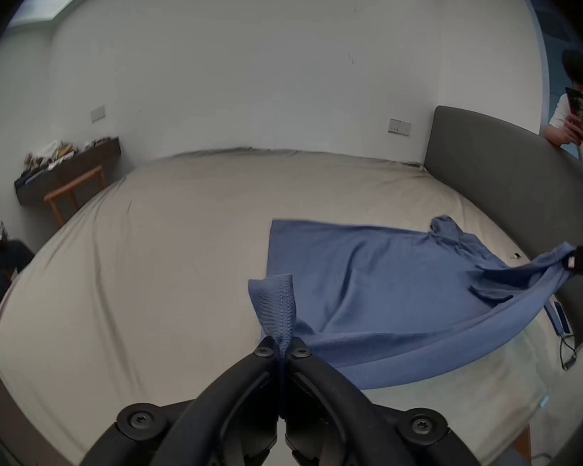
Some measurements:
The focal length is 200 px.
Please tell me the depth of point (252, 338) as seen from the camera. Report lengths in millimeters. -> 260 millimeters
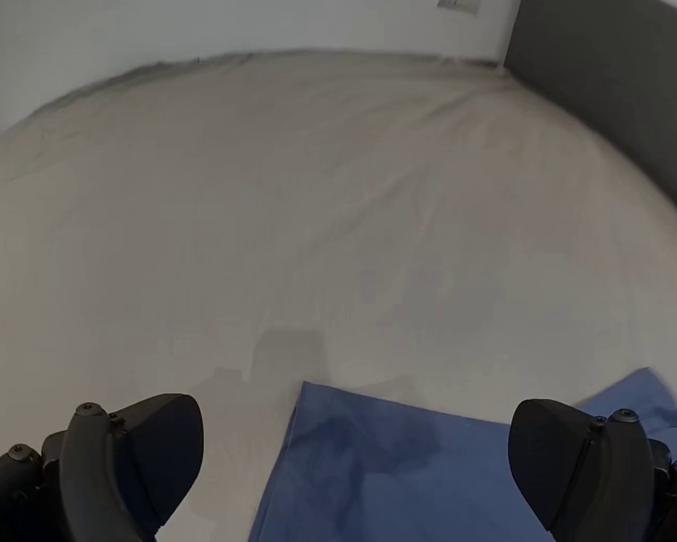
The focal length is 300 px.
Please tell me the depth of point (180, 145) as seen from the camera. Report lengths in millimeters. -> 375 millimeters
